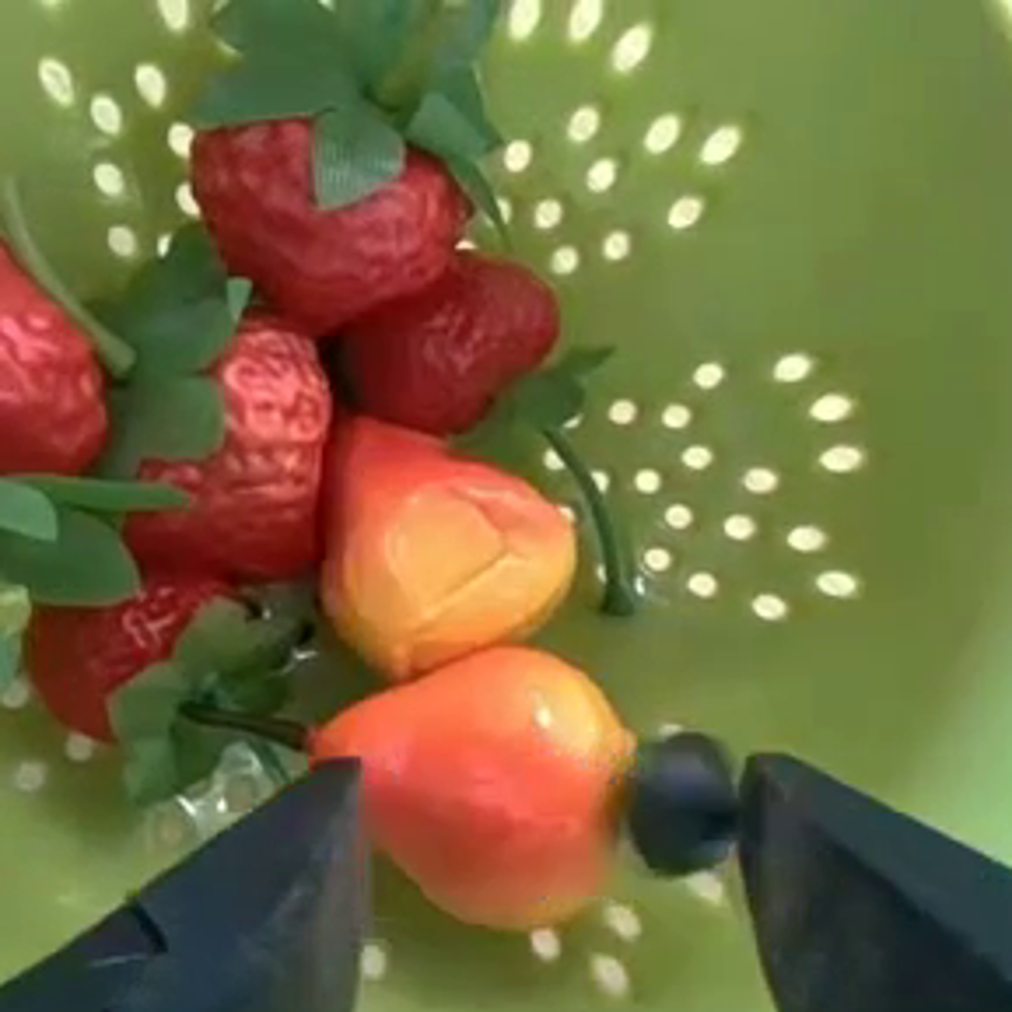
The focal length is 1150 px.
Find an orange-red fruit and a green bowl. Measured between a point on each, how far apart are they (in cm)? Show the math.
Orange-red fruit: at (477, 779), depth ≈ 12.1 cm
Green bowl: at (936, 527), depth ≈ 13.2 cm
Offset in the image plane ≈ 6.0 cm
Depth offset = 13.2 - 12.1 = 1.1 cm
Total distance = √(offset in the image plane² + depth offset²) = √(6.0² + 1.1²) = 6.1 cm
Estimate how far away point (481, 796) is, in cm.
12.1
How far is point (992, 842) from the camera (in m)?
0.12
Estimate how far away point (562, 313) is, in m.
0.16
